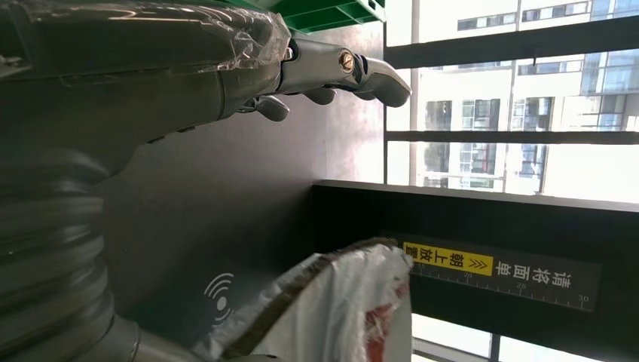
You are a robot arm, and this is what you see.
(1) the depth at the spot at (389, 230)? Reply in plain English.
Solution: The camera is separated from the spot at (389, 230) by 386 millimeters.
